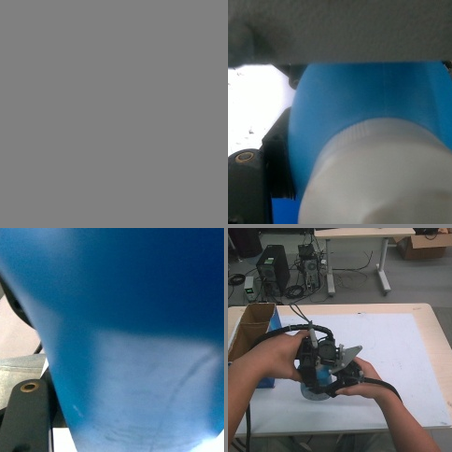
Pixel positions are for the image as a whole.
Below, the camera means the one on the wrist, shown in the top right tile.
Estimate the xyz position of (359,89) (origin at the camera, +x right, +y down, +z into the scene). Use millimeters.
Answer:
(7, -9, 78)

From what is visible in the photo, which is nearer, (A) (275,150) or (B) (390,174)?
(B) (390,174)

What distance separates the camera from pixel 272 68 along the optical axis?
283 mm

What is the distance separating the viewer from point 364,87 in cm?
7.8

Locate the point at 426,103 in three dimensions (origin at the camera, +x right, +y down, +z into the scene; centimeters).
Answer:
(3.4, -0.3, 7.9)

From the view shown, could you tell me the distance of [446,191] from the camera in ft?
0.17

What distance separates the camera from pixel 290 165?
0.302 ft

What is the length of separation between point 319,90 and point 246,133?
27.6 cm

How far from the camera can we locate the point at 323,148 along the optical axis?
0.08 metres

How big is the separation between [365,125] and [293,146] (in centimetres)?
3.5

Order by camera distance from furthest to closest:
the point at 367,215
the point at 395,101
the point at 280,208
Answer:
the point at 280,208 → the point at 395,101 → the point at 367,215

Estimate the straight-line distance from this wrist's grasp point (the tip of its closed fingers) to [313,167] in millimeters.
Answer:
40

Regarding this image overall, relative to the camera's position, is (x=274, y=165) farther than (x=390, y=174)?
Yes

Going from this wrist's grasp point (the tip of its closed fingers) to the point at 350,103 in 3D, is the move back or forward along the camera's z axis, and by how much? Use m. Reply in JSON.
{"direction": "back", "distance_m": 0.035}

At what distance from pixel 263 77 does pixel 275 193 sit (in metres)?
0.23

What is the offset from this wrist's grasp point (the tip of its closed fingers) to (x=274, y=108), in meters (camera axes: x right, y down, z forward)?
(-0.108, -0.012, 0.187)

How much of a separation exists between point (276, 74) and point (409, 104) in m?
0.24

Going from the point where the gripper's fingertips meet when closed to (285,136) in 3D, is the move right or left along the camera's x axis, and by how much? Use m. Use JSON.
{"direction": "left", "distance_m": 0.036}

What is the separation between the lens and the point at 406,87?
7.8cm

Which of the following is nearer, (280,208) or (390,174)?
(390,174)

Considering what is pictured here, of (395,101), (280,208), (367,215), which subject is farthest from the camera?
(280,208)

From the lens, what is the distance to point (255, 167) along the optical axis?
0.262 ft

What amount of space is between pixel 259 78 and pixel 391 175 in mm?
275

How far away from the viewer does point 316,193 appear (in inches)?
2.30

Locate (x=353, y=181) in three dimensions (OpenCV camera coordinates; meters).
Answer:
(0.004, 0.019, 0.055)

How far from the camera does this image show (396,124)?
0.236 feet

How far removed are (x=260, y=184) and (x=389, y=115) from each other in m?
0.05
